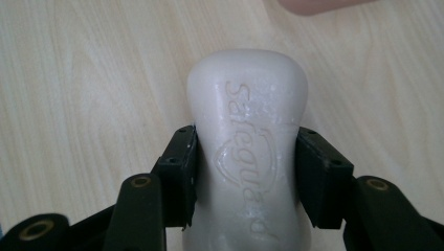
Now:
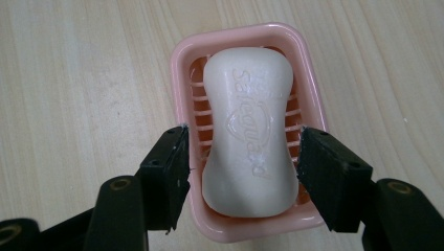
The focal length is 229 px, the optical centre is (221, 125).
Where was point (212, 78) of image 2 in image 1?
moved
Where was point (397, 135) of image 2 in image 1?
out of view
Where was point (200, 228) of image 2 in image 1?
out of view
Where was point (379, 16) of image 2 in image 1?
out of view
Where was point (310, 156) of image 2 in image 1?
on the gripper
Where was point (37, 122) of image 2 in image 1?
out of view
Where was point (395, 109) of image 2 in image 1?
out of view
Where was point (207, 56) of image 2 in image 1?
out of view
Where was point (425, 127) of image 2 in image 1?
out of view
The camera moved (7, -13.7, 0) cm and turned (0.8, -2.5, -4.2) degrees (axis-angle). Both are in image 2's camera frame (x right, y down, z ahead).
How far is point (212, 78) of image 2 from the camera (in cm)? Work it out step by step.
In image 1: it moved, so can't triangulate
Depth by eye ≈ 12.6 cm
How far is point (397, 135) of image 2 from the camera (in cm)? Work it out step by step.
In image 1: out of view, so can't triangulate
Depth by eye ≈ 16.4 cm
